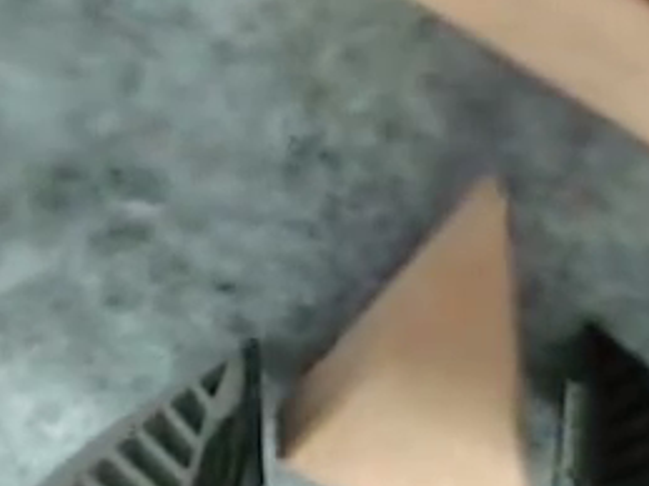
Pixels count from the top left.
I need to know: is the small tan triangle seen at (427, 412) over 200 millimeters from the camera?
no
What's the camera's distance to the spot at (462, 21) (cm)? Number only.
9.8
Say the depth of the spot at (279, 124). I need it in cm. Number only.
11.4
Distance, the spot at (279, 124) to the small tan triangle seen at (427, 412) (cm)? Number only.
3.5
